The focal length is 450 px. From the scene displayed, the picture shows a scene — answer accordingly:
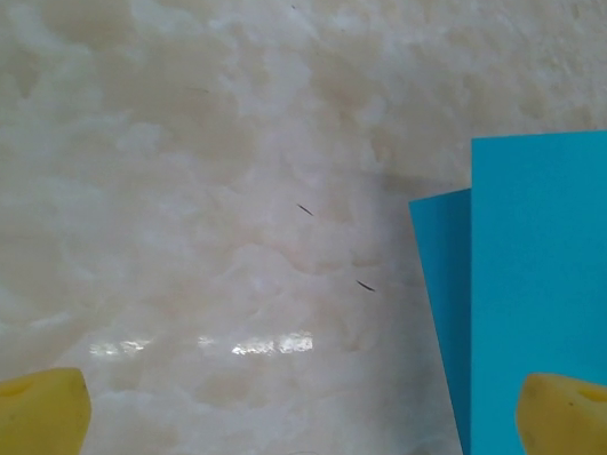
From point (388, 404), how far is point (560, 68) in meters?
0.31

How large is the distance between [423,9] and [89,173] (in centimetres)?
23.8

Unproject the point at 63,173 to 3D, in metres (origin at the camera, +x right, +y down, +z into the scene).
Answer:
(-0.098, -0.022, 0.182)

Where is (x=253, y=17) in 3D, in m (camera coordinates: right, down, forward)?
(-0.027, -0.111, 0.237)

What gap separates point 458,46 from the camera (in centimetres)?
31.1

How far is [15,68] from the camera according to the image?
180 millimetres

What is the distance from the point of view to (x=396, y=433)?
23.7cm

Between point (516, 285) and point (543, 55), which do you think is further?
point (543, 55)

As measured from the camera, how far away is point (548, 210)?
0.17 metres

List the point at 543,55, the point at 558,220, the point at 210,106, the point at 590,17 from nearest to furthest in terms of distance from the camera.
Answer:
the point at 558,220 < the point at 210,106 < the point at 543,55 < the point at 590,17

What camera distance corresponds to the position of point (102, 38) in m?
0.20

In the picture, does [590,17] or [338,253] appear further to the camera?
[590,17]

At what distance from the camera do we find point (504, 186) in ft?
0.56

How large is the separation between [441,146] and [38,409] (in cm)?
26.3

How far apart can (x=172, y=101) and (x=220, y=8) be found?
0.195 ft

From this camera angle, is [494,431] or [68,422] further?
[494,431]

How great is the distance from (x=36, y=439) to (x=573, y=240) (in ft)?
0.58

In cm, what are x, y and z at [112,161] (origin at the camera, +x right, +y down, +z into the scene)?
(-8.2, -2.8, 19.2)

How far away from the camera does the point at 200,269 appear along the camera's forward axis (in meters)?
0.20

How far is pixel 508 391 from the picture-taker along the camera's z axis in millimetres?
168

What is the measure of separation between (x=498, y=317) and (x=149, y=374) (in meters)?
0.14

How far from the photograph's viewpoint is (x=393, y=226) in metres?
0.26

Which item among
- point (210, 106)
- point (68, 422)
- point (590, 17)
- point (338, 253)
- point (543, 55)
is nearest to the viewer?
point (68, 422)
